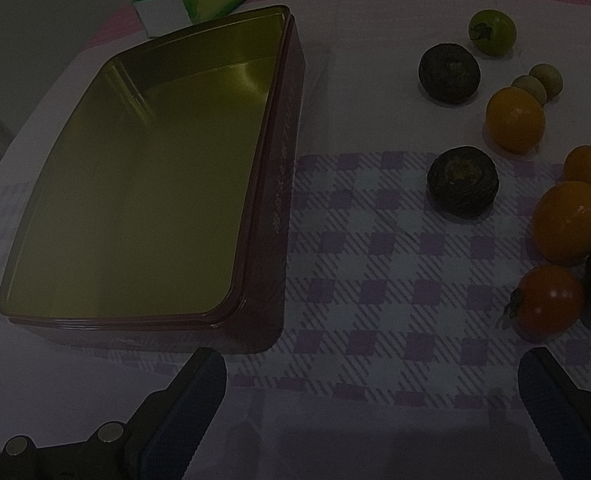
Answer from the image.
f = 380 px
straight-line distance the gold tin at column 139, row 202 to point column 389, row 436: 21 centimeters
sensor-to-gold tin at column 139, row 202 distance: 25 centimeters
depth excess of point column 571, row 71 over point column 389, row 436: 7 centimeters
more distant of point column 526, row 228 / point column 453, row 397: point column 526, row 228
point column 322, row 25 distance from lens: 31 centimeters
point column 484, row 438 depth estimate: 13 centimeters
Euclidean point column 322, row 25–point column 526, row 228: 25 centimeters
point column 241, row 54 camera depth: 29 centimeters
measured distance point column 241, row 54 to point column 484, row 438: 31 centimeters
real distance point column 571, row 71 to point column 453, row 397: 25 centimeters
